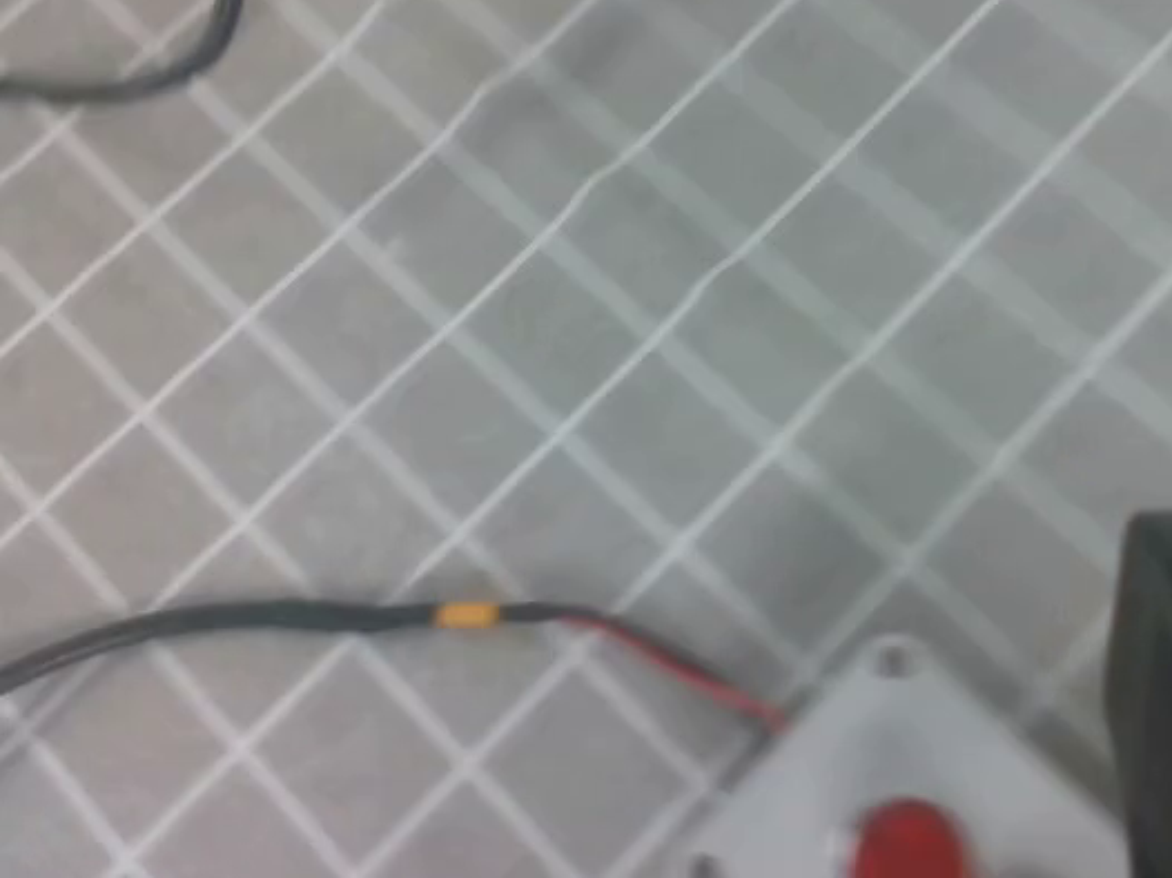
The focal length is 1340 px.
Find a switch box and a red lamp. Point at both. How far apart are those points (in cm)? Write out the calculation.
Switch box: at (892, 789), depth: about 28.8 cm
Red lamp: at (907, 845), depth: about 27.0 cm
Offset in the image plane: about 0.5 cm
Depth offset = 28.8 - 27.0 = 1.8 cm
Straight-line distance = sqrt(offset in the image plane^2 + depth offset^2) = sqrt(0.5^2 + 1.8^2) = 1.9 cm
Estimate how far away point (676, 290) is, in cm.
40.2
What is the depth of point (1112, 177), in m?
0.400
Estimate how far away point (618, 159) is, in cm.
41.9
